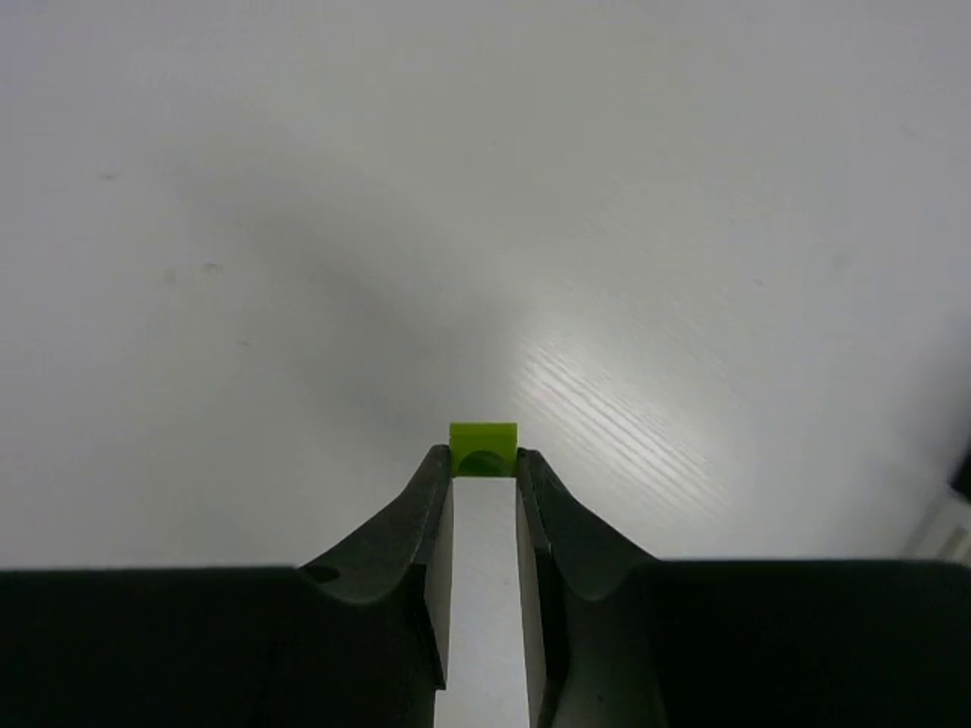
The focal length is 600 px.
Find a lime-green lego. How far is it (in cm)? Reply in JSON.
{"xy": [483, 446], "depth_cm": 14.1}
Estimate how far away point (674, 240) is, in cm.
31.2
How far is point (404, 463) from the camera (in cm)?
31.6
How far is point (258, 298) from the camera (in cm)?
31.0
